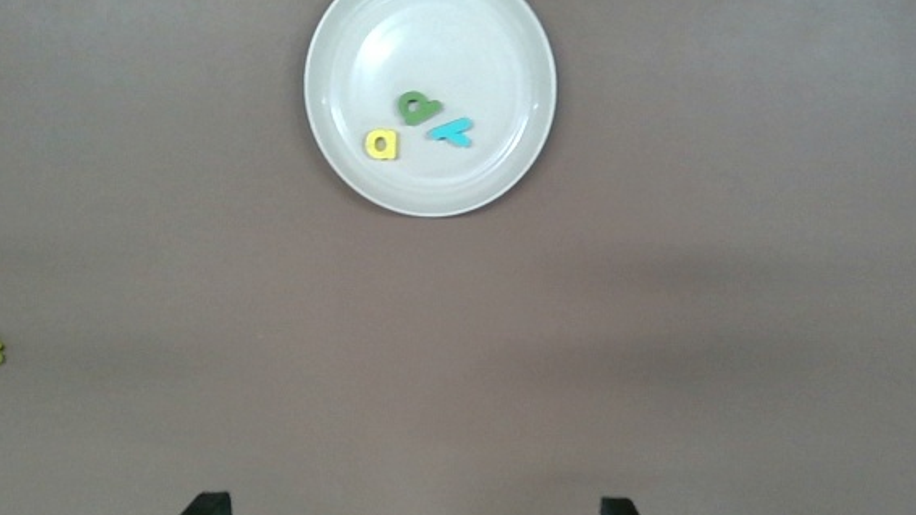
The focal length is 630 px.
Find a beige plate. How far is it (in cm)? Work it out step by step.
Location: (459, 29)
Endpoints: (304, 86), (556, 86)
Size in pixels = 556 - 304 = 252 px
True size ~ 19.8 cm
Distance from the camera = focal length * true size / size in pixels = 630 * 19.8 / 252 = 49.5 cm
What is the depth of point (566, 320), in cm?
57.4
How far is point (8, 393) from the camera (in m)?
0.58
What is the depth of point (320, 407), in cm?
59.2
